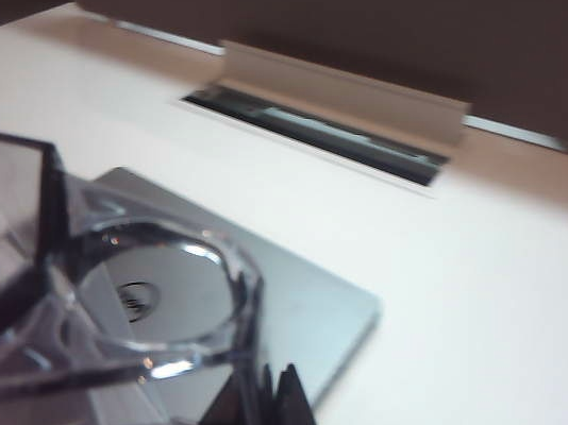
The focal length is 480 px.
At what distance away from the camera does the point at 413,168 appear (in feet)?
1.734

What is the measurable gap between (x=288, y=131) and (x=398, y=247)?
0.234 metres

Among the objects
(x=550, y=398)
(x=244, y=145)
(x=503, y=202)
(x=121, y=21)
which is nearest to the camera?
(x=550, y=398)

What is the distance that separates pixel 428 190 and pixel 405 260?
106mm

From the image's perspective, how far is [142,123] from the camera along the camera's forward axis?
2.094 ft

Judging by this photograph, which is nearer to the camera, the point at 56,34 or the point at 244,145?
the point at 244,145

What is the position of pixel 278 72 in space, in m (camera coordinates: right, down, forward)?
(-0.008, -0.192, 0.660)

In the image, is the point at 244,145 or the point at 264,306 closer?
the point at 264,306

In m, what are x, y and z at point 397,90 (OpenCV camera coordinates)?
(0.134, -0.145, 0.563)

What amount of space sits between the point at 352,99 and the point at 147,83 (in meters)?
0.318

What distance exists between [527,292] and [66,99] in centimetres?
63.8

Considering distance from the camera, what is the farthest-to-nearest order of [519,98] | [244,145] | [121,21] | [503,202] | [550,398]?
[121,21] → [244,145] → [519,98] → [503,202] → [550,398]

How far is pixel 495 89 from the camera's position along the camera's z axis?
520 millimetres

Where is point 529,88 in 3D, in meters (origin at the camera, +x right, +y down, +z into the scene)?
(0.260, -0.132, 0.498)

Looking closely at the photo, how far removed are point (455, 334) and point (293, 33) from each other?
0.451 m

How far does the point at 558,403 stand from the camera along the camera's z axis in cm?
32.1

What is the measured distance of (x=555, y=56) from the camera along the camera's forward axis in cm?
46.2

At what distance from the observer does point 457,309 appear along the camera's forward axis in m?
0.383

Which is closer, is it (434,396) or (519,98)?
(434,396)

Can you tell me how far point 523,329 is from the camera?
0.365 metres

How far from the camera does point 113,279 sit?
1.335 feet

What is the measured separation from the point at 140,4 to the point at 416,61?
1.618 feet

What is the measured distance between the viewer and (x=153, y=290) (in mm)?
395
